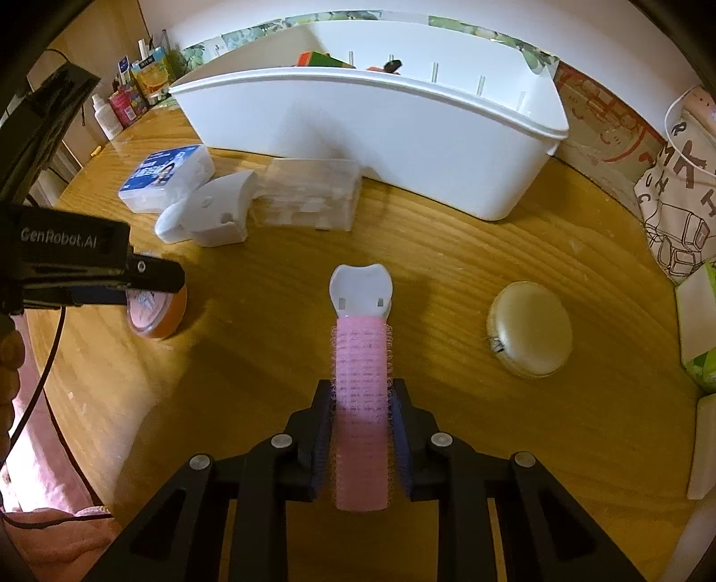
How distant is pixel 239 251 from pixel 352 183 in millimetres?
83

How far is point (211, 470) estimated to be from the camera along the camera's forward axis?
0.061 metres

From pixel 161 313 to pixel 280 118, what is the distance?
0.147 m

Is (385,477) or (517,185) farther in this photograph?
(517,185)

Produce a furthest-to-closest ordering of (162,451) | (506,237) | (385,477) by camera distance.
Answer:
1. (506,237)
2. (162,451)
3. (385,477)

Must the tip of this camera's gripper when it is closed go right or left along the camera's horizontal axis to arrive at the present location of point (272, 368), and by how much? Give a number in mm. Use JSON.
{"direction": "left", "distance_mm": 47}

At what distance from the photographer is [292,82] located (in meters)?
0.114

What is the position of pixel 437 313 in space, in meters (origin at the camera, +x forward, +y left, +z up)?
(0.143, -0.040, 0.001)

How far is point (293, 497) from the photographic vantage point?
64 millimetres

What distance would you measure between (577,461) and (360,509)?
129mm

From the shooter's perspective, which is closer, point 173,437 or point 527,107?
point 173,437

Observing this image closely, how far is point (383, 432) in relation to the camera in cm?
9.9

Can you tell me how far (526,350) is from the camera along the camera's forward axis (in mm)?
119

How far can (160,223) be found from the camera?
0.159m

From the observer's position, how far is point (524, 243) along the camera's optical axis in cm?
15.9

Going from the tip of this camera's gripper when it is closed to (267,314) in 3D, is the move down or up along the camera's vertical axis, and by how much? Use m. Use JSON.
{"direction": "up", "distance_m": 0.037}

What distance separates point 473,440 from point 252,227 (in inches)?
7.21

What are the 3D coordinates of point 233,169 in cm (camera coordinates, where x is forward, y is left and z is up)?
(19.5, 11.0, 12.5)

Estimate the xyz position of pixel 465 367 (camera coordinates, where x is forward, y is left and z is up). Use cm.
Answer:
(13.2, -5.3, -2.6)

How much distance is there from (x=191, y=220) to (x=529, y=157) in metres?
0.204

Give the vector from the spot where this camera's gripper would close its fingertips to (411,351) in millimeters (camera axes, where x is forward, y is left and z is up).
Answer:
(7, -23, 19)

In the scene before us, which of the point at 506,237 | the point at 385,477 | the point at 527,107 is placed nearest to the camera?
the point at 385,477

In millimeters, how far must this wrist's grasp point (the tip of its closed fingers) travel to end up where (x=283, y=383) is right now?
41

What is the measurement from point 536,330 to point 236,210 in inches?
7.32

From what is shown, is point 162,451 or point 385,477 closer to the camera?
point 385,477

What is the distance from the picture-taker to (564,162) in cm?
19.9

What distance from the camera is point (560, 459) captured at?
0.361ft
